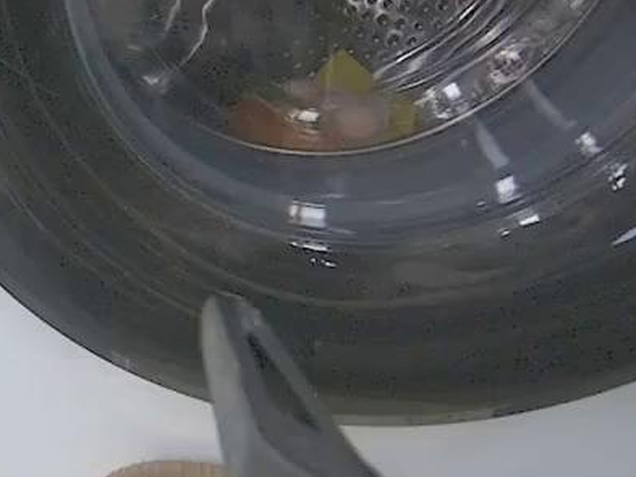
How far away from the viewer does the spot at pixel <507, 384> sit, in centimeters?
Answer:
46.0 cm
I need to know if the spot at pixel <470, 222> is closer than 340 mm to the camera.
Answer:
no
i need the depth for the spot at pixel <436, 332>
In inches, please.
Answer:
17.5 in
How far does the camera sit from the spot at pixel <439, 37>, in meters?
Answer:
0.441 m
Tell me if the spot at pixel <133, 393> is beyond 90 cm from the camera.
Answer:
no
